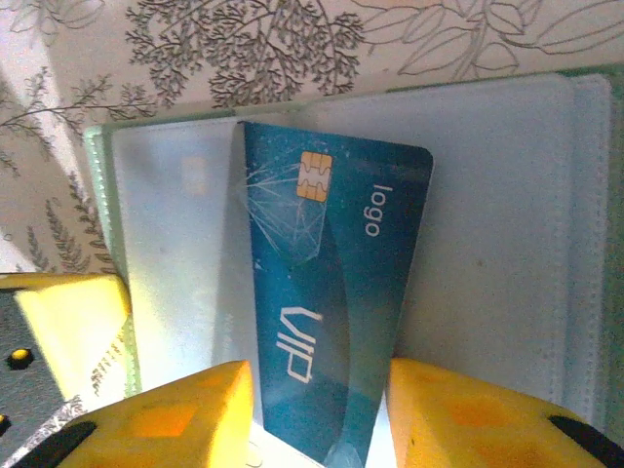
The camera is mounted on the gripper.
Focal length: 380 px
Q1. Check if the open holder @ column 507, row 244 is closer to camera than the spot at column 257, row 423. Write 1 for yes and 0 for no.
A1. 1

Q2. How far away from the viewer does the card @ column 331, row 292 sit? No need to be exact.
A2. 95 mm

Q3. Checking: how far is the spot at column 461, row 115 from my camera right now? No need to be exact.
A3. 86 mm

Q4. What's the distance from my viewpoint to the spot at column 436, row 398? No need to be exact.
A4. 70 mm

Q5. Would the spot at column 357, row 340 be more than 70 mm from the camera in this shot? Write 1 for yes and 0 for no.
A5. 1

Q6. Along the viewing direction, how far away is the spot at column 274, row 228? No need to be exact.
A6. 100 mm

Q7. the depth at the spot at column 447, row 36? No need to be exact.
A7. 89 mm

